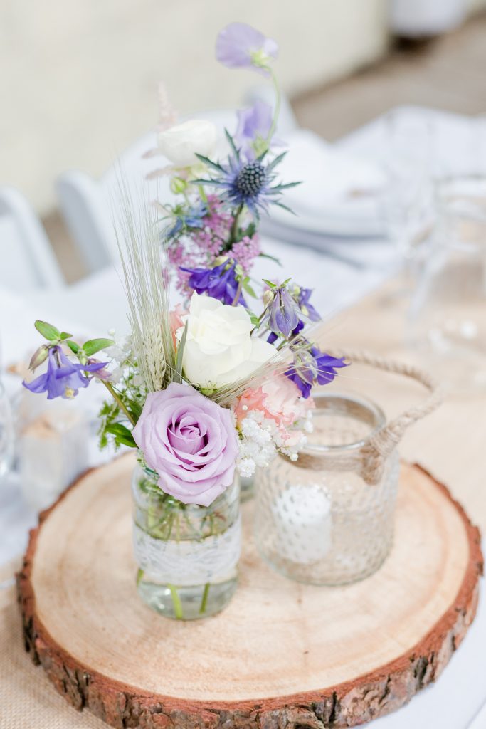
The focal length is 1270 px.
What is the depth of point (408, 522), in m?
0.95
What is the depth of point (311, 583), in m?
0.90
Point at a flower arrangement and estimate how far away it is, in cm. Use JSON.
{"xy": [212, 338], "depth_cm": 75.7}
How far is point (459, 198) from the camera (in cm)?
113.6
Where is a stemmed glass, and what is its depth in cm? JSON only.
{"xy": [408, 184], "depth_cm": 123.4}
